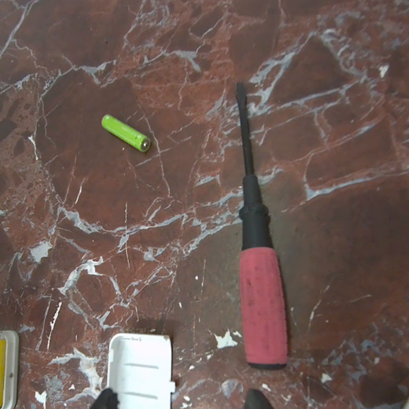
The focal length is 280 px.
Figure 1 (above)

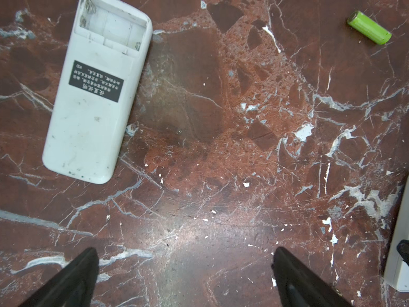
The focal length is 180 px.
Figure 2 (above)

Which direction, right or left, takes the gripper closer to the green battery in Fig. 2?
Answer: Right.
